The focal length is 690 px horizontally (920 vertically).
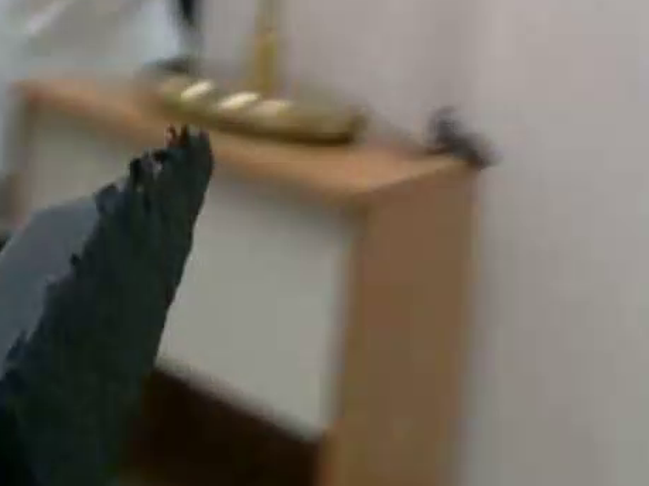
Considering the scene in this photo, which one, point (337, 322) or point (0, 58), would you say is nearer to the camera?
point (337, 322)

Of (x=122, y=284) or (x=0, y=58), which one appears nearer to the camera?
(x=122, y=284)

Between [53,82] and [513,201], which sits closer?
[53,82]

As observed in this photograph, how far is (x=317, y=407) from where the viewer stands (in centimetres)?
58.8

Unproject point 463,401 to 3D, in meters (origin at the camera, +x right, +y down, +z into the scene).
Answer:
(0.189, 0.160, 0.928)

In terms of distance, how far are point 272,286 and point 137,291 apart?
0.493 m

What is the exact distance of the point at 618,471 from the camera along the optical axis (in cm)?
85.6

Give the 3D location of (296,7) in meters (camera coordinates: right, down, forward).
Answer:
(-0.039, -0.263, 1.023)

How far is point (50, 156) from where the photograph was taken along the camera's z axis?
700 mm

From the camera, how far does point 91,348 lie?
0.090 meters

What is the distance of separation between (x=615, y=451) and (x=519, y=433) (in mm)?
126

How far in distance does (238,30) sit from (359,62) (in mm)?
209

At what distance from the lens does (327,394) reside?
0.584 m

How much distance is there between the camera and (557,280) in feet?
2.860

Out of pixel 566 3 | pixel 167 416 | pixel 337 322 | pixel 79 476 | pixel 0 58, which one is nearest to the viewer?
pixel 79 476

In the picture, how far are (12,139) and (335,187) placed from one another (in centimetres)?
35.7

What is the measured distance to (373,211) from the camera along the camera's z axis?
1.897ft

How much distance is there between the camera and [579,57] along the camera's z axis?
83.0cm

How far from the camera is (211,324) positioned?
630mm

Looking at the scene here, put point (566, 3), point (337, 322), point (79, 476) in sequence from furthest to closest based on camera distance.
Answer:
point (566, 3) → point (337, 322) → point (79, 476)

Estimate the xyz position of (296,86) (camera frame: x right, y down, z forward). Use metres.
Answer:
(-0.038, -0.175, 1.035)

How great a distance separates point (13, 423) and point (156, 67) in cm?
97.4

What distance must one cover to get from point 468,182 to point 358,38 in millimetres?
283
